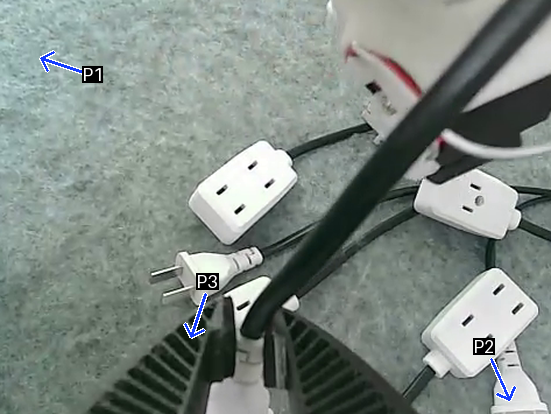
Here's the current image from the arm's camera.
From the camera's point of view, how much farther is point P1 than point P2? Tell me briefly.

Estimated 42 mm.

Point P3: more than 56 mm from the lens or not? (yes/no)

Yes.

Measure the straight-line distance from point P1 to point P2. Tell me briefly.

Roughly 284 mm.

